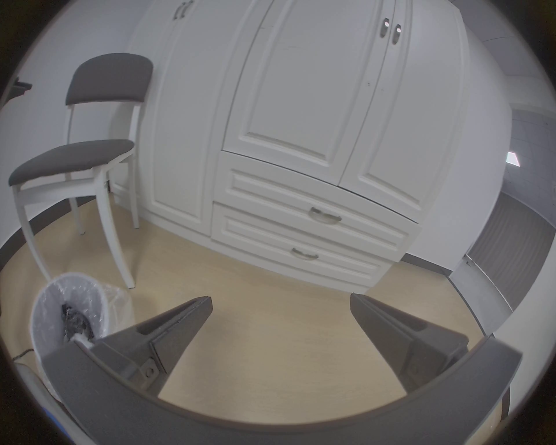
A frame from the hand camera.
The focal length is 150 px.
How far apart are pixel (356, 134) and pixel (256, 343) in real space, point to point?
69.9 cm

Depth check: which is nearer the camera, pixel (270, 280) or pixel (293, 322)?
pixel (293, 322)

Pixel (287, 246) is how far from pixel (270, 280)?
17.9 cm

